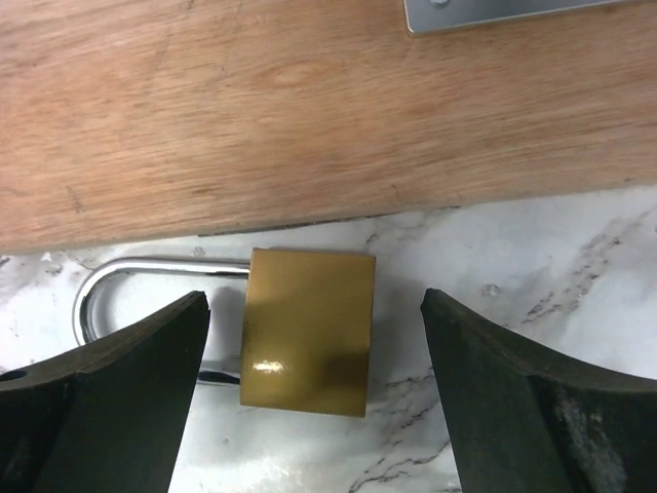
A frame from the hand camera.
Operator: Please give distance of the point at (273, 116) from the point at (28, 265).
a) 5 inches b) 8 inches c) 21 inches d) 13 inches
Robot: a) 5 inches
Operator: How far is the point at (75, 188) from me, looking through this camera?
a) 6 inches b) 3 inches c) 1 inch d) 2 inches
Robot: a) 6 inches
Operator: How far is the point at (266, 177) away from the point at (618, 328)?
a) 12 inches b) 54 inches c) 25 inches d) 6 inches
Robot: d) 6 inches
Operator: From where this photo was taken, how far away is the point at (28, 265)?
a) 7 inches b) 3 inches
Robot: a) 7 inches
